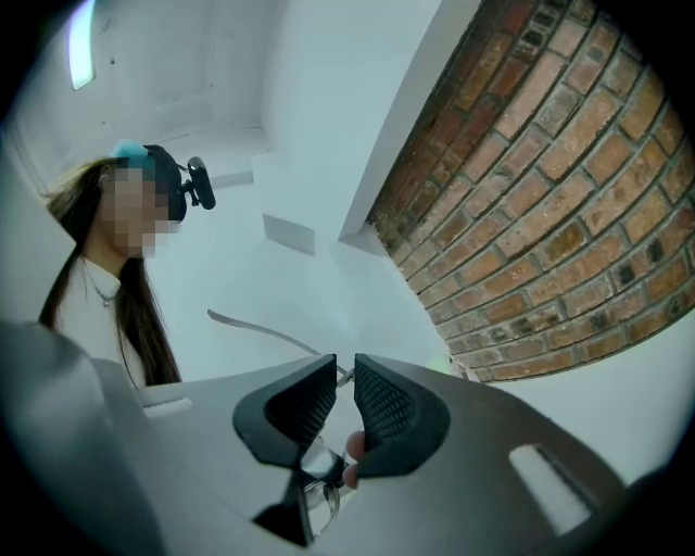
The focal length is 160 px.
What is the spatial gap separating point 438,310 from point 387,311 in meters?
0.165

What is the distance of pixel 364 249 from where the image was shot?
604 millimetres

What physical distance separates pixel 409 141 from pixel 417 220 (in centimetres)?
23.6

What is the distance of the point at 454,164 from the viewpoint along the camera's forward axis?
0.305 meters

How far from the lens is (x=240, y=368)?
1.482 feet

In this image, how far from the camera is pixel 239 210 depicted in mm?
757

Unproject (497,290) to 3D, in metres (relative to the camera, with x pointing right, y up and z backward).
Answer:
(0.351, -0.037, -0.303)

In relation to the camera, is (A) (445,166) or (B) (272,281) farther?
(B) (272,281)

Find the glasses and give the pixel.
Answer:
(264, 329)

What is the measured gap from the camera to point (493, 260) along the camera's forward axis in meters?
0.298

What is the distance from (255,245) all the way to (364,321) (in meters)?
0.575

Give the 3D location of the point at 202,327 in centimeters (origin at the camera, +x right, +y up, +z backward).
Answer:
(-53.1, -19.3, -46.4)

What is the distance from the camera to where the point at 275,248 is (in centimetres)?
68.8

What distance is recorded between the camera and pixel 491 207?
0.272m

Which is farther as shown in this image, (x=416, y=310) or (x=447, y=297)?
(x=416, y=310)

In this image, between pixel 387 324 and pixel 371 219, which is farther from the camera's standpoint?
pixel 371 219

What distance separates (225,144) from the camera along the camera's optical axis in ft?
2.903

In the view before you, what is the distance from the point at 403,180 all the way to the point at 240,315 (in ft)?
2.378
